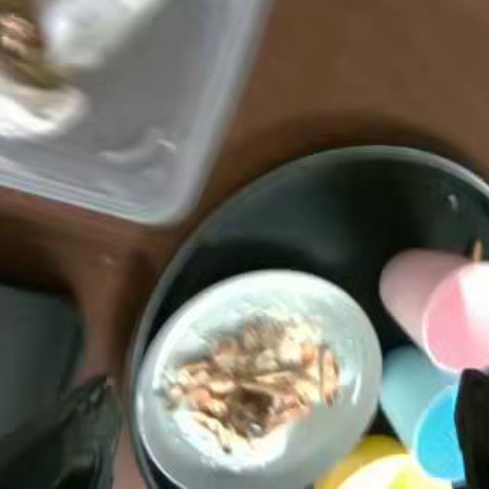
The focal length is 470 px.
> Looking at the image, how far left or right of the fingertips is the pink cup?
10.4 centimetres to the right
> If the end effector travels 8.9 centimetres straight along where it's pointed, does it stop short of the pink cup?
Yes
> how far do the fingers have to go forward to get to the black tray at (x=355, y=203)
26.7 centimetres
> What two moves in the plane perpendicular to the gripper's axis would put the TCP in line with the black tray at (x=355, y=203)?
4.9 centimetres to the right and 6.9 centimetres down
